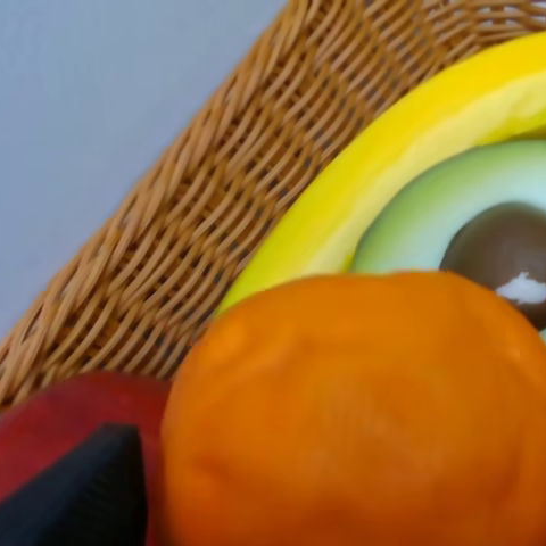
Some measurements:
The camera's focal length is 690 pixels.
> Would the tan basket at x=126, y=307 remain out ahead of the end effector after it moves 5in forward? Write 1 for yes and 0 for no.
0
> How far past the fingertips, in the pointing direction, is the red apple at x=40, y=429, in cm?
1.6cm.
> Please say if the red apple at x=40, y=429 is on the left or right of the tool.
Left.
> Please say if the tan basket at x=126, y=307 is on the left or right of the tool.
Left.
